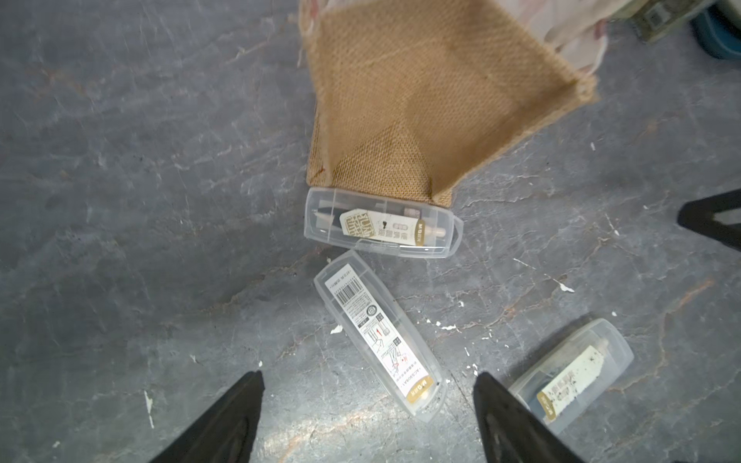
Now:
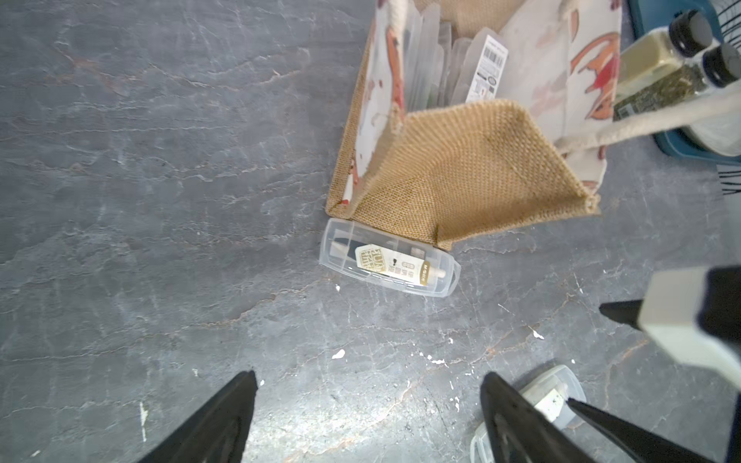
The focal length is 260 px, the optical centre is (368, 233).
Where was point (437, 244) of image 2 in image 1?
[433, 201]
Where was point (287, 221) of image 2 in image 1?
[268, 198]
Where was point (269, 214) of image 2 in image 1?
[249, 194]
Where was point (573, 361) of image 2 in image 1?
[614, 314]
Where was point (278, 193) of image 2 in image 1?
[256, 172]
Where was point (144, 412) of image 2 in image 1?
[149, 400]
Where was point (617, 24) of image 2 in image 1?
out of view
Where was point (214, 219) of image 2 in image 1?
[195, 206]
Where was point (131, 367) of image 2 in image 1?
[132, 359]
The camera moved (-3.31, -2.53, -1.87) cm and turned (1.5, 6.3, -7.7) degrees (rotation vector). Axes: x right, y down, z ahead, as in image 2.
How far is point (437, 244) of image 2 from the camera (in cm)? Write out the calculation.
In image 1: (433, 201)
Lens distortion: small
Without the rotation = (433, 201) rotated by (-1.5, -6.3, 7.7) degrees = (406, 215)
Disparity in x = 406 - 437 = -31 px
Pixels from centre = 406 - 368 = 38 px
Depth = (focal length * move right - pixels from centre * move ahead) / disparity = (260 * (-3.31) - 38 * (-1.87)) / (-31) = (-860.6 - (-71.06)) / (-31) = -789.54 / (-31) = 25.5 cm
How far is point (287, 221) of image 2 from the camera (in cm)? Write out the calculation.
In image 1: (268, 198)
Lens distortion: small
Without the rotation = (268, 198) rotated by (-1.5, -6.3, 7.7) degrees = (240, 188)
Disparity in x = 240 - 287 = -47 px
Pixels from centre = 240 - 368 = -128 px
Depth = (focal length * move right - pixels from centre * move ahead) / disparity = (260 * (-3.31) - (-128) * (-1.87)) / (-47) = (-860.6 - 239.36) / (-47) = -1099.96 / (-47) = 23.4 cm
